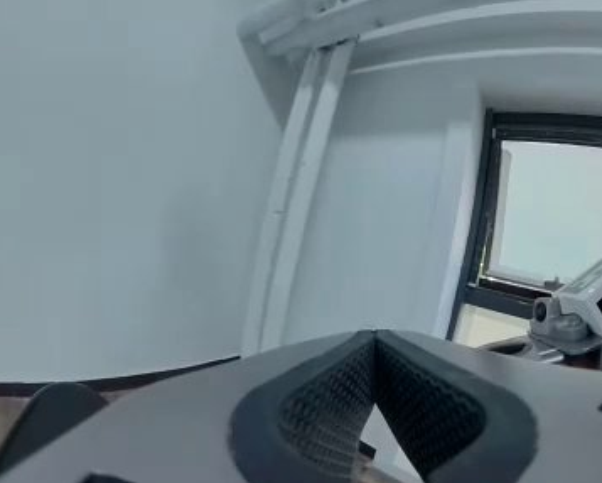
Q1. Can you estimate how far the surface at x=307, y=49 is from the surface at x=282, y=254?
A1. I'd say 110.3 cm.

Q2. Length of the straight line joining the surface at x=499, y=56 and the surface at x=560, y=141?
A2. Estimated: 50.2 cm.

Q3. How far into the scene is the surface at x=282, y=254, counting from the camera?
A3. It's about 119.7 cm away.

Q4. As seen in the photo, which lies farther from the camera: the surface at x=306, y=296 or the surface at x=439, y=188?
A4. The surface at x=306, y=296 is deeper.

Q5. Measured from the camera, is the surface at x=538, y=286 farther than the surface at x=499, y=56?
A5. Yes

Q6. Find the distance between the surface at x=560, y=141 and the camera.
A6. It's about 71.9 cm away.

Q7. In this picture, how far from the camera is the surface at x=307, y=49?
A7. Roughly 119.2 cm.

